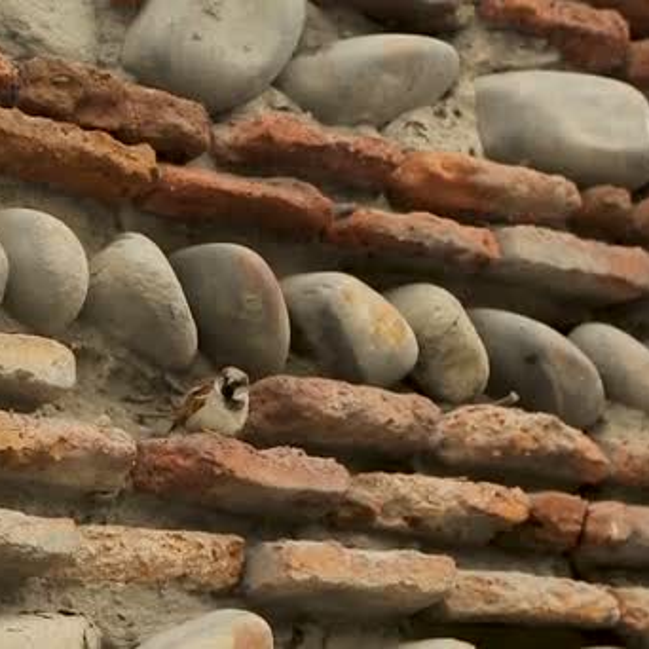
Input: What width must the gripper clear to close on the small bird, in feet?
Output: 0.2
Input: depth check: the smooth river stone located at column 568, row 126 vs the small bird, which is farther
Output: smooth river stone
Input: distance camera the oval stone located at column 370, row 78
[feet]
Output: 9.2
